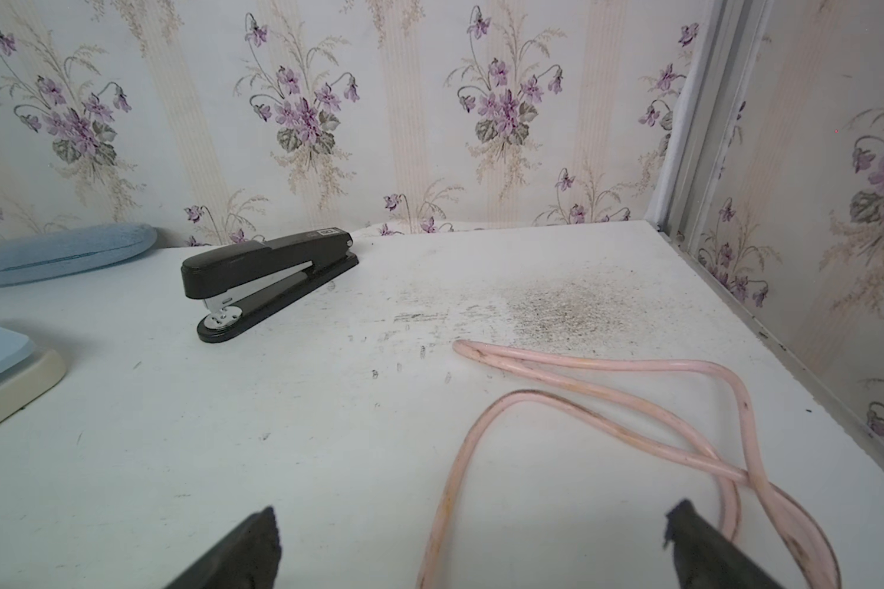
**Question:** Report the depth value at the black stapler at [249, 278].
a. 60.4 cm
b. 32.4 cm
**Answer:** b.

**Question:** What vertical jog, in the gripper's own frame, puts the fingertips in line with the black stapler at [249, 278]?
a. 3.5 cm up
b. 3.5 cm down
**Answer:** b.

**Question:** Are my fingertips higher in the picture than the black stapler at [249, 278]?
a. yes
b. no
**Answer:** b.

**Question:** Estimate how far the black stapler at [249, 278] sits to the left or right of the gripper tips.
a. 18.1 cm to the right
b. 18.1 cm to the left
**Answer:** b.

